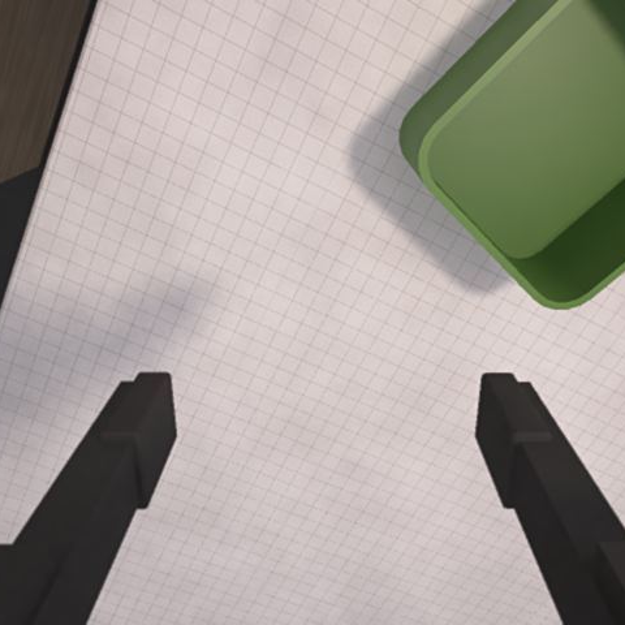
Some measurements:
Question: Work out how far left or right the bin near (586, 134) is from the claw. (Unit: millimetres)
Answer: Right: 127 mm

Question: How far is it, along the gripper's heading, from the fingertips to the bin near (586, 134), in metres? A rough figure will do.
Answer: 0.19 m

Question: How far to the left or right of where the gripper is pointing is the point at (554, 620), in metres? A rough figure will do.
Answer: Right: 0.16 m

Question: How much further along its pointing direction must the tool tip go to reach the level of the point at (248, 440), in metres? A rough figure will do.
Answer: 0.20 m

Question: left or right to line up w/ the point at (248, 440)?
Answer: Left

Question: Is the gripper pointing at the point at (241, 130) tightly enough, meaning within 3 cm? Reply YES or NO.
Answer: NO

